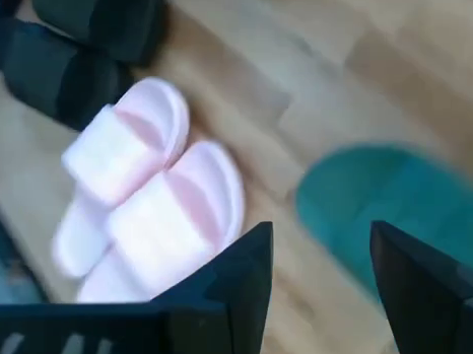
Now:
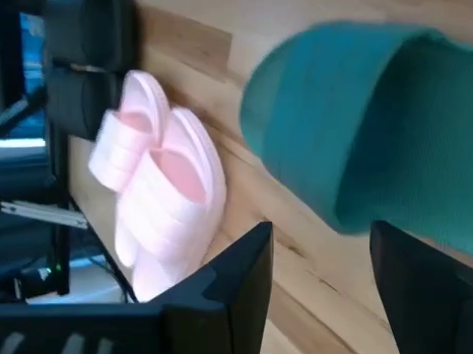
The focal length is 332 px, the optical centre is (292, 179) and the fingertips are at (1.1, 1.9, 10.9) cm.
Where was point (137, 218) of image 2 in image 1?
[136, 241]
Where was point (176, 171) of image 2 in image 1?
[190, 204]
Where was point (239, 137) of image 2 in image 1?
[273, 193]
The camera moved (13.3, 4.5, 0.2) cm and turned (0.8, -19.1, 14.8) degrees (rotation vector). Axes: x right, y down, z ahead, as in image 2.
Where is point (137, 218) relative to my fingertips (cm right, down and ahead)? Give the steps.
Match in image 1: (136, 241)
Lens distortion: small
Without the rotation = (136, 241) rotated by (-0.8, 19.1, -14.8) degrees = (275, 262)
Disparity in x = 275 − 137 = 138 px
Pixels from centre = 275 − 292 = -17 px
Depth = (focal length × move right − pixels from centre × move ahead) / disparity = (332 × 13.3 − (-17) × 0.2) / 138 = (4415.6 − (-3.4)) / 138 = 4419 / 138 = 32.0 cm
Right of the camera ≈ -15.1 cm
Down from the camera ≈ 3.8 cm
From the fingertips = (right, down, depth) − fingertips = (-15.1, 3.8, 32.0) − (1.1, 1.9, 10.9) = (-16.2, 1.9, 21.1) cm
If I closed now, would that point be between the fingertips? no
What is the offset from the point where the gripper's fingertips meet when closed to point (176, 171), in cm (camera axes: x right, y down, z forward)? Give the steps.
Match in image 1: (190, 204)
Lens distortion: small
Without the rotation = (190, 204) rotated by (-0.8, 19.1, -14.8) degrees = (312, 218)
Disparity in x = 312 − 176 = 136 px
Pixels from centre = 312 − 292 = 20 px
Depth = (focal length × move right − pixels from centre × move ahead) / disparity = (332 × 13.3 − 20 × 0.2) / 136 = (4415.6 − 4) / 136 = 4411.6 / 136 = 32.4 cm
Right of the camera ≈ -11.5 cm
Down from the camera ≈ -0.7 cm
From the fingertips = (right, down, depth) − fingertips = (-11.5, -0.7, 32.4) − (1.1, 1.9, 10.9) = (-12.6, -2.6, 21.5) cm
If I closed now, would that point be between the fingertips? no
